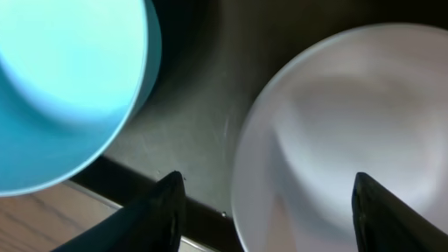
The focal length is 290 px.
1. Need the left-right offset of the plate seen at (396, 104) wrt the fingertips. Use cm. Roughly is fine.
About 7 centimeters to the right, I think.
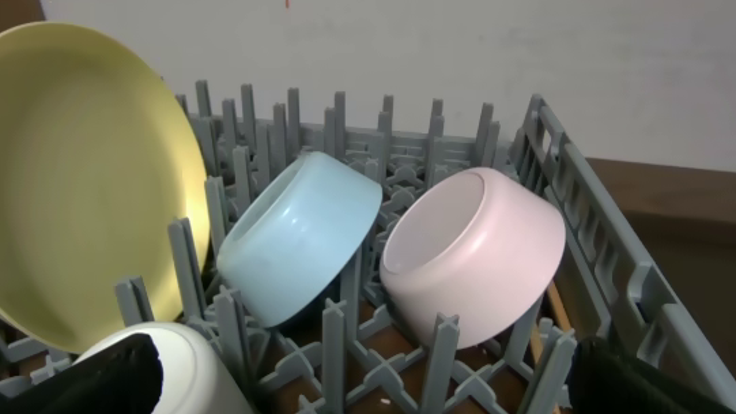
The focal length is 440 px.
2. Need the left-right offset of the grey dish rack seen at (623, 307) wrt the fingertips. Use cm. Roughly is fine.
About 15 centimeters to the right, I think.
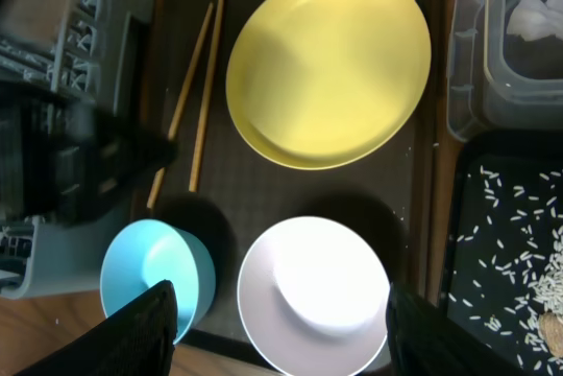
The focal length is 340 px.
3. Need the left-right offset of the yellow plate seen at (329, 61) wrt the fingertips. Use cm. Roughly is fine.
About 5 centimeters to the right, I think.
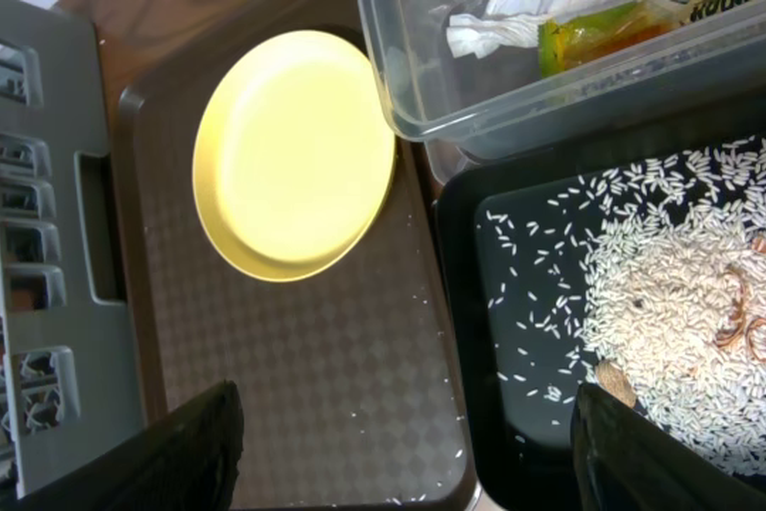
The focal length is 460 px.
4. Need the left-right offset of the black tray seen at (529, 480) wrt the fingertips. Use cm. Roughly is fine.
About 8 centimeters to the right, I think.
